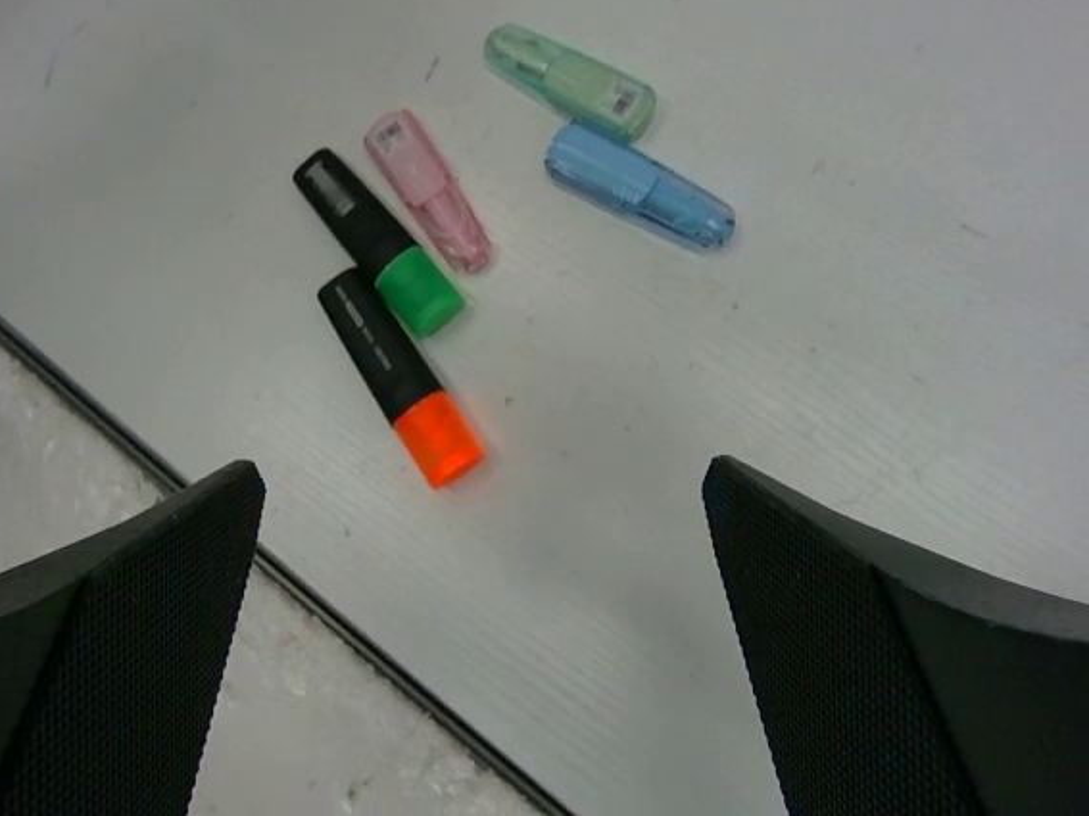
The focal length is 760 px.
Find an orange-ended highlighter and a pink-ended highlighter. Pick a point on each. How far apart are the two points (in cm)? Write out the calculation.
Orange-ended highlighter: at (429, 423), depth ≈ 30.8 cm
Pink-ended highlighter: at (400, 144), depth ≈ 33.8 cm
Gap in the image plane ≈ 12.3 cm
Depth gap = 33.8 - 30.8 = 3.0 cm
Straight-line distance = sqrt(gap in the image plane^2 + depth gap^2) = sqrt(12.3^2 + 3.0^2) = 12.7 cm
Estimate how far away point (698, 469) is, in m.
0.297
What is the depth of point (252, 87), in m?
0.378
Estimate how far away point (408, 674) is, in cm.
30.7
